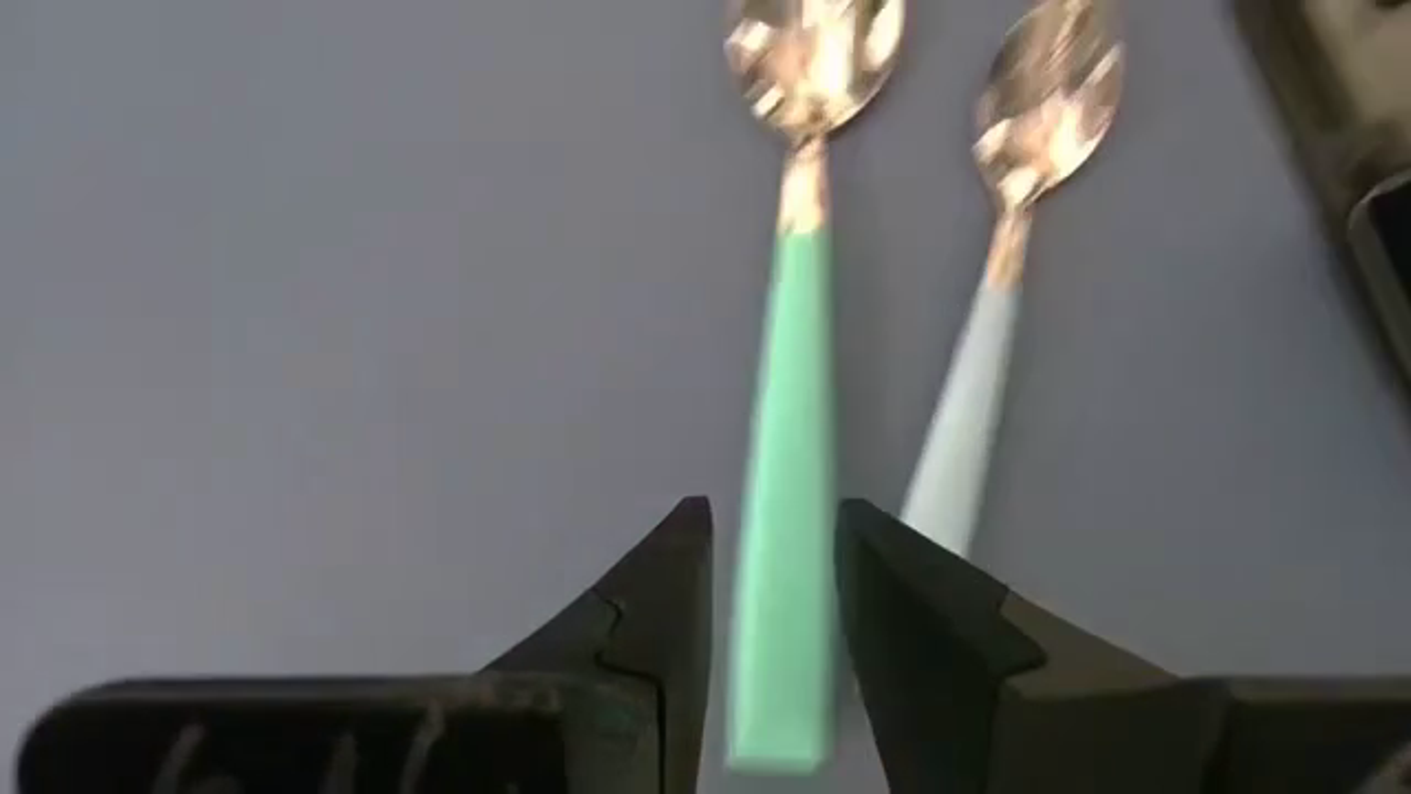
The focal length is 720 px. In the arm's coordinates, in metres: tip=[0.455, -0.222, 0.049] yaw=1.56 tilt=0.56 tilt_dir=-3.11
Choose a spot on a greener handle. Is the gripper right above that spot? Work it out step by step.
Greener handle: at (785, 442)
Going straight down, the gripper lands at: (767, 535)
Error right in the image ≈ 0.005 m
Error up in the image ≈ 0.019 m
Image right, in the arm's axes = (cos(yaw), sin(yaw)) = (cos(1.56), sin(1.56)) = (0.011, 1.000)
Image up, in the arm's axes = (-sin(yaw), cos(yaw)) = (-1.000, 0.011)
Move = error right * image right + error up * image up = 0.005 * (0.011, 1.000) + 0.019 * (-1.000, 0.011) = (-0.019, 0.005) m
Target = tip + move = (0.455, -0.222) + (-0.019, 0.005) = (0.436, -0.217) m
Distance to move = sqrt((-0.019)^2 + 0.005^2) = 0.01965 m
Lined up (within 0.02 m)? 0.01965 < 0.02, so yes
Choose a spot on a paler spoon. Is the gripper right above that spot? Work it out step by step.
Paler spoon: at (962, 420)
Going straight down, the gripper lands at: (767, 535)
Error right in the image ≈ 0.043 m
Error up in the image ≈ 0.024 m
Image right, in the arm's axes = (cos(yaw), sin(yaw)) = (cos(1.56), sin(1.56)) = (0.011, 1.000)
Image up, in the arm's axes = (-sin(yaw), cos(yaw)) = (-1.000, 0.011)
Move = error right * image right + error up * image up = 0.043 * (0.011, 1.000) + 0.024 * (-1.000, 0.011) = (-0.024, 0.043) m
Target = tip + move = (0.455, -0.222) + (-0.024, 0.043) = (0.431, -0.179) m
Distance to move = sqrt((-0.024)^2 + 0.043^2) = 0.049 m
Lined up (within 0.02 m)? 0.049 >= 0.02, so no
